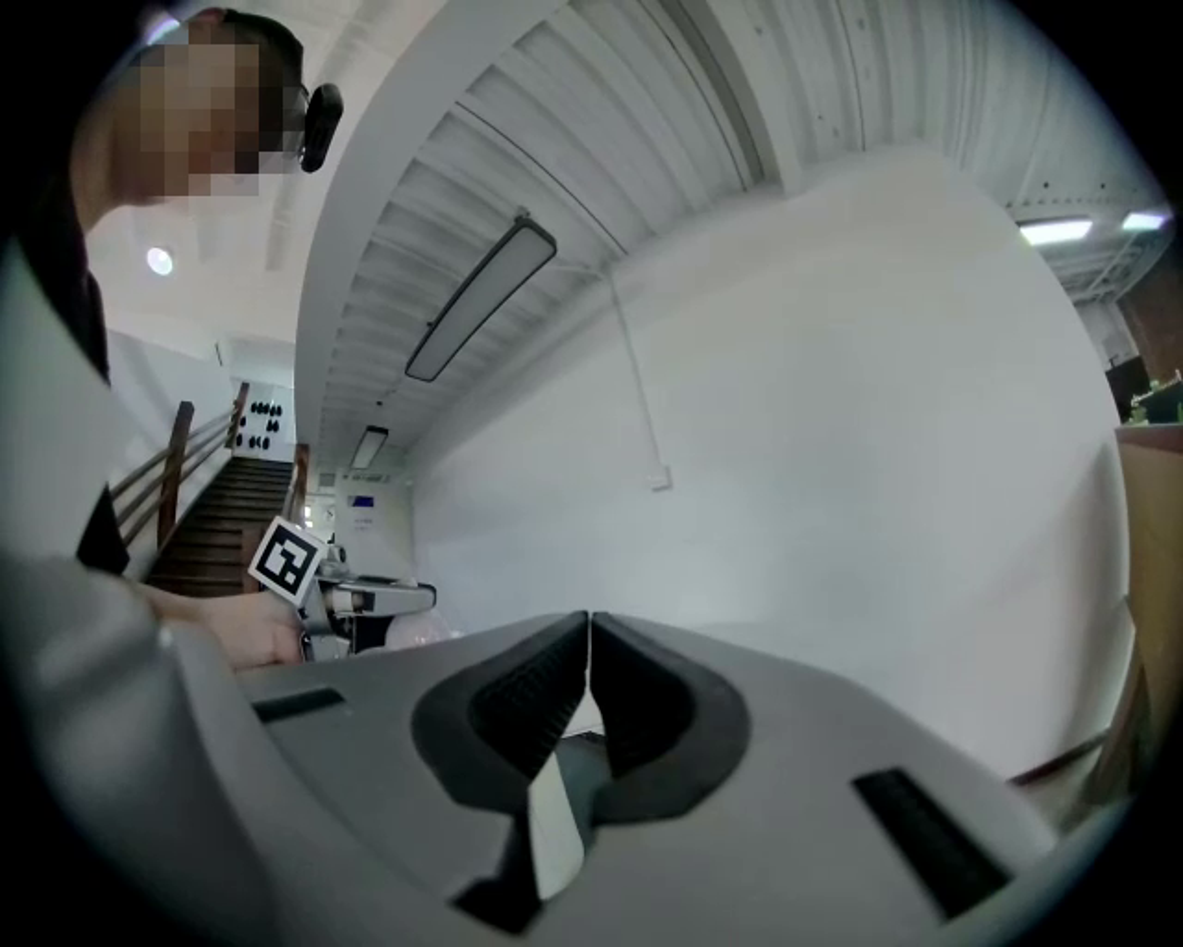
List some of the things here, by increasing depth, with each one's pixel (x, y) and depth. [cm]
1. long ceiling light: [525, 246], 89.5 cm
2. long ceiling light: [374, 437], 209.0 cm

